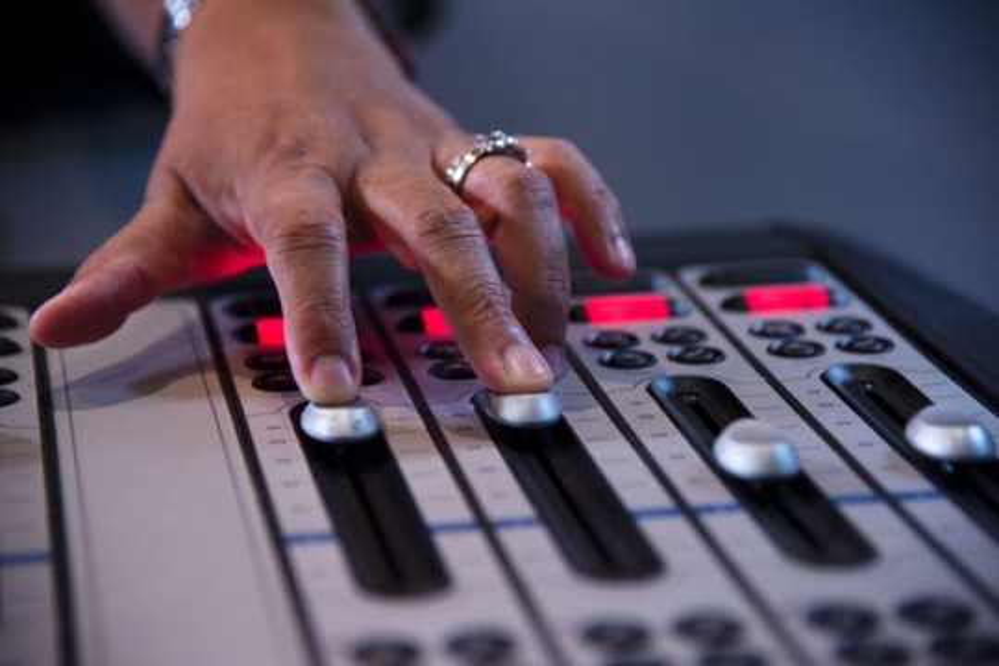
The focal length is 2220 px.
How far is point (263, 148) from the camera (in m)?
0.552
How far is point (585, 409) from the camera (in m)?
0.497
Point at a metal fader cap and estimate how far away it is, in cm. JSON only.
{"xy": [755, 452], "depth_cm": 45.7}
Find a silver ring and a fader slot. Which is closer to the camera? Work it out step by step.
Silver ring: at (480, 152), depth ≈ 55.9 cm
Fader slot: at (764, 493), depth ≈ 45.7 cm
Depths: 45.7 < 55.9
Closer: fader slot
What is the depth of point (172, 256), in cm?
55.2
